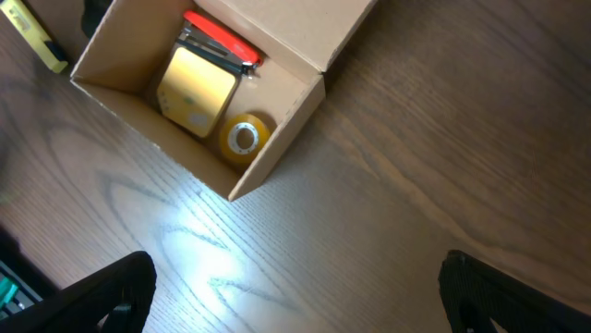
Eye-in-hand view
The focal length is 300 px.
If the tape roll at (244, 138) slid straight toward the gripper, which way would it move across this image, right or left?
right
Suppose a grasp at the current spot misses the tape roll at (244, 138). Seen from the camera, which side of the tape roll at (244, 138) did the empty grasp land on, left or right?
right
